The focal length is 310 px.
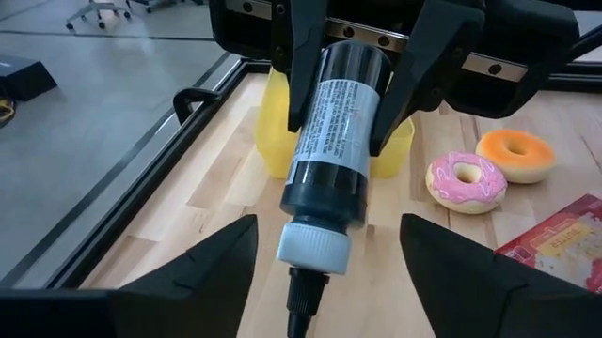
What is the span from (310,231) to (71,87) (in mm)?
3224

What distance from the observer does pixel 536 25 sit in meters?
0.140

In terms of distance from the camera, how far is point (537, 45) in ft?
0.491

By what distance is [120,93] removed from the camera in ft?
7.980

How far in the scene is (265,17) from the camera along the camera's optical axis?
0.180 metres

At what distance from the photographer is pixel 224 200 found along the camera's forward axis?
0.377 metres

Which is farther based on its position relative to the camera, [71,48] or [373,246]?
[71,48]

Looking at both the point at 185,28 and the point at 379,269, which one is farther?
the point at 185,28

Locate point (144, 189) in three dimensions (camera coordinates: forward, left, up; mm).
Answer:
(381, 200, -22)

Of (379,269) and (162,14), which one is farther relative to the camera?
(162,14)

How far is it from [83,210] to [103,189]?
154 mm

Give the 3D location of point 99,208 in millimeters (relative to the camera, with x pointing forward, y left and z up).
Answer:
(1570, 1063, -193)

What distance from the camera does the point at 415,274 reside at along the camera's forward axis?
96 millimetres

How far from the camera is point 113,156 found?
1.875m

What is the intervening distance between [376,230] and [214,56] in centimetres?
284.5

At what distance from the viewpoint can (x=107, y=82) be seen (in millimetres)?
2577

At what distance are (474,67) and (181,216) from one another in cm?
33.1

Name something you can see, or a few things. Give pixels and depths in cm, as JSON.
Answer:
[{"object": "glossy dark cylindrical bottle", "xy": [331, 141], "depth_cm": 11.4}]
